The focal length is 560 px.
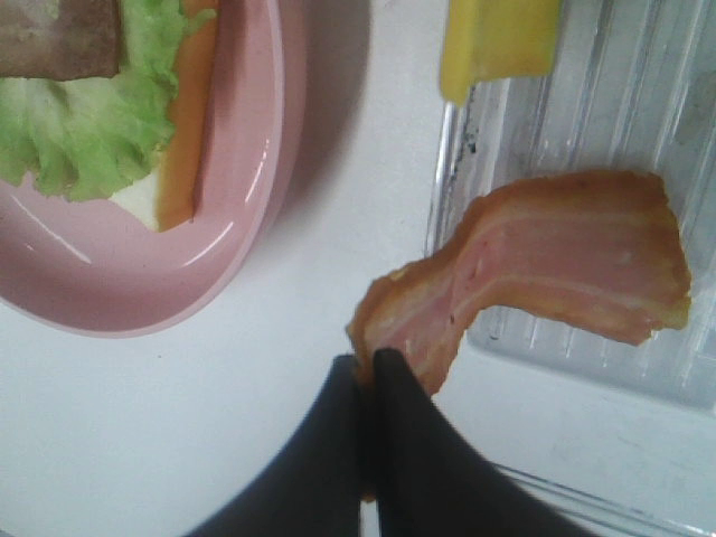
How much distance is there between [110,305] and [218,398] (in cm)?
6.2

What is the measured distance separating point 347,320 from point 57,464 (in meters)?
0.217

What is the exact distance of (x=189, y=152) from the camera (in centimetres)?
19.0

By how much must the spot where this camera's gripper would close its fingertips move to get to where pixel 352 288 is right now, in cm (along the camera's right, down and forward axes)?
(-0.2, -1.7, 8.4)

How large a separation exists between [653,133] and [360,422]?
11.3 centimetres

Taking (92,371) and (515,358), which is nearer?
(515,358)

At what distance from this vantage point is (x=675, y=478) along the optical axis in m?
0.183

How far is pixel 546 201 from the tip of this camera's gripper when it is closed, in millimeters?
79

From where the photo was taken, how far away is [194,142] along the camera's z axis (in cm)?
18.9

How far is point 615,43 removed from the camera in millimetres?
148

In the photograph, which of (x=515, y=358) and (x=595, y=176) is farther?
(x=515, y=358)

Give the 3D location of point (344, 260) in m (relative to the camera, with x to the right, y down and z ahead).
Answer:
(-0.005, 0.004, 0.202)

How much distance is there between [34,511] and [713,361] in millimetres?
374

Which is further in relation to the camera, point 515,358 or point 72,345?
point 72,345

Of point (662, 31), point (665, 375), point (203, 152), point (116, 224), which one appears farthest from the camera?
point (116, 224)

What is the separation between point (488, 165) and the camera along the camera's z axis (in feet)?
0.561

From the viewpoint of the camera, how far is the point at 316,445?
0.082 metres

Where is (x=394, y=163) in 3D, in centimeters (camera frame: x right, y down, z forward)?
(1.2, -2.8, 18.3)

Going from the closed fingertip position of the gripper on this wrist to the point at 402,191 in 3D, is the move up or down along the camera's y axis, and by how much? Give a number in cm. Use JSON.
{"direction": "up", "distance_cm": 5.0}

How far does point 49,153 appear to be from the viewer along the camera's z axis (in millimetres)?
199

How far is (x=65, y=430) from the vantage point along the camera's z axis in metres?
0.301

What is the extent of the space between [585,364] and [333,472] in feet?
0.431

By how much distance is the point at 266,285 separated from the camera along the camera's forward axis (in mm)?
219

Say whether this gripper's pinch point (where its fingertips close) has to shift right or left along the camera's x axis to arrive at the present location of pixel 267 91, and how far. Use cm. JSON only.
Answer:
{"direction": "left", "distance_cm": 2.9}

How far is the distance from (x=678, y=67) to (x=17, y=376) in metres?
0.328

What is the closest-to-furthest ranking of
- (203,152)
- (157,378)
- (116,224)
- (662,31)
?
(662,31), (203,152), (116,224), (157,378)

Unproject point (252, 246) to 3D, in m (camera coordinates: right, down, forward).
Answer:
(-0.033, 0.000, 0.174)
